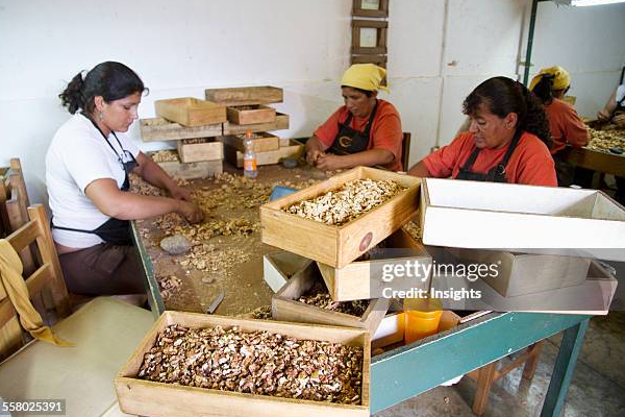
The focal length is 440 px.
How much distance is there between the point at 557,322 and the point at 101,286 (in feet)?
7.18

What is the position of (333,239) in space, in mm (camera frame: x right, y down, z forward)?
(58, 83, 1196)

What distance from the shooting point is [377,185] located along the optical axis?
1643mm

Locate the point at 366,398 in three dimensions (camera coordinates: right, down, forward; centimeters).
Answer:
(12, 43, 101)

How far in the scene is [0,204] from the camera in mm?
2424

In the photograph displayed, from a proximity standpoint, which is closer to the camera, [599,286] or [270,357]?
[270,357]

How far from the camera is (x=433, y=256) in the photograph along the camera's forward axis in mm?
1562

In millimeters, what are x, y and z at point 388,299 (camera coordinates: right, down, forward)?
(231, 279, 1362)

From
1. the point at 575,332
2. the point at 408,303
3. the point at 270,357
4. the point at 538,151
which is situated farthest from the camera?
the point at 538,151

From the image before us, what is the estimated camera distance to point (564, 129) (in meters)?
3.90

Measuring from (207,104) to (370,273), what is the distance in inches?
93.4

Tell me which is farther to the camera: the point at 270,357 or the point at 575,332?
the point at 575,332

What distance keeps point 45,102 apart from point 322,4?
2.36m

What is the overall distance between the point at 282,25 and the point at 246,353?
3266 millimetres

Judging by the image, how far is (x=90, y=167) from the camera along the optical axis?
2.16 meters

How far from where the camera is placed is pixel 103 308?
7.18 ft

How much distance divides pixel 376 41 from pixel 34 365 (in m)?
3.81

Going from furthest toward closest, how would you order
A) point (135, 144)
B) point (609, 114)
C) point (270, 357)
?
1. point (609, 114)
2. point (135, 144)
3. point (270, 357)

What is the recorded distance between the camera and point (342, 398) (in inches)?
40.9

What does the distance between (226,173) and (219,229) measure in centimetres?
105

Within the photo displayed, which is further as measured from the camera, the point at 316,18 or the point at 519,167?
the point at 316,18

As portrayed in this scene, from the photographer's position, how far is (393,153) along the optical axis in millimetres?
3275

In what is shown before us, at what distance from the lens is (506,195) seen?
1.56 m
